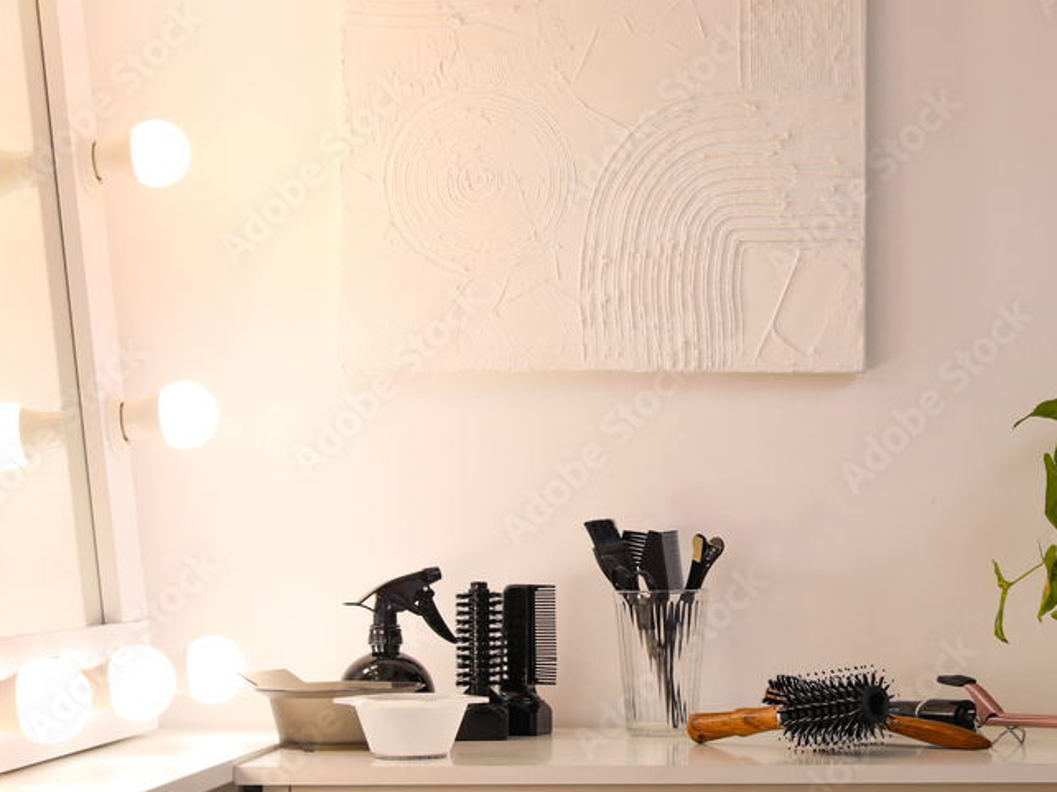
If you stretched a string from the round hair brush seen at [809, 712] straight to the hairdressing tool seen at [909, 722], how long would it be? About 9 cm.
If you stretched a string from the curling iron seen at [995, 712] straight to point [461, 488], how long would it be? About 58 cm.
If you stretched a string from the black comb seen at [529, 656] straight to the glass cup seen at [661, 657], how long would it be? About 13 cm.
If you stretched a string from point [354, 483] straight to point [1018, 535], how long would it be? About 68 cm.
